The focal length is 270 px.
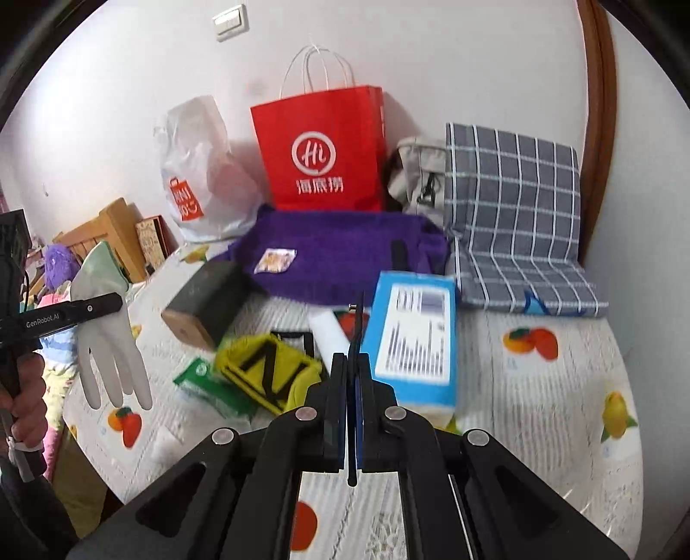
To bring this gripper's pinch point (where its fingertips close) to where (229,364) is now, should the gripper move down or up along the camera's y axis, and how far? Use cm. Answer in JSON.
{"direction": "down", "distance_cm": 3.6}

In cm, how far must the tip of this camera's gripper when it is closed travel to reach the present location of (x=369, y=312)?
21.5

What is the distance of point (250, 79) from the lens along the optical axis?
1.379ft

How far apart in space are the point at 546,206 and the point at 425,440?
1.486 feet

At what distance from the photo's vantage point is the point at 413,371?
0.212 metres

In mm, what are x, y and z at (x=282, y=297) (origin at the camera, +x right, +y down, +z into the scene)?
(-101, 7, 381)

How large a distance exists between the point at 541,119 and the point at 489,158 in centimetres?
24.8

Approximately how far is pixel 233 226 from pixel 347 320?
13.88 inches

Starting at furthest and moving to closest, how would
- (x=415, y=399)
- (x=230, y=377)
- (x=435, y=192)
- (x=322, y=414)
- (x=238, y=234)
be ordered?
(x=238, y=234) > (x=435, y=192) > (x=230, y=377) > (x=415, y=399) > (x=322, y=414)

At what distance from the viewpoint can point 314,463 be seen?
64mm

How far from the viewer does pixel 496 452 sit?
0.056 metres

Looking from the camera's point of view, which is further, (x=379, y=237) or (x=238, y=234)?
(x=238, y=234)

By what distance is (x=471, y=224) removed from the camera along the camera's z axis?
14.94 inches

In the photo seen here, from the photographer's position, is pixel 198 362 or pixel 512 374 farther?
pixel 198 362

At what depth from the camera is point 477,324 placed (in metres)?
0.307

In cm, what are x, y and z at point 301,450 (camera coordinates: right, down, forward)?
(-1.4, 4.5, 6.6)

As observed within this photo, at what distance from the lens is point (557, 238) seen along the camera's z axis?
350 millimetres

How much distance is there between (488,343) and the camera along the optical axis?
0.283m

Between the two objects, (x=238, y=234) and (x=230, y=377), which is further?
(x=238, y=234)

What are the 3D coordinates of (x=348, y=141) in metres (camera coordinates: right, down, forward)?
(-0.005, -0.263, 0.407)

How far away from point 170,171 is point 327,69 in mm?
382

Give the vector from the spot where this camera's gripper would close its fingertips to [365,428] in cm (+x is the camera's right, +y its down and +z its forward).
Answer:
(0.3, 0.4, -5.7)

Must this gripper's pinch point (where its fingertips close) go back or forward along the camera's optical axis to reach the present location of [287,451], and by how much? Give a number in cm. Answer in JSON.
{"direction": "back", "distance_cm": 7.0}

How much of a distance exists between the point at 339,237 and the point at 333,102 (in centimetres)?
25.1

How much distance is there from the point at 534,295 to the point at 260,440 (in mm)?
361

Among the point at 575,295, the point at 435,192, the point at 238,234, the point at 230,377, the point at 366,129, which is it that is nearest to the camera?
the point at 230,377

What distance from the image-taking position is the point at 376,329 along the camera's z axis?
0.820ft
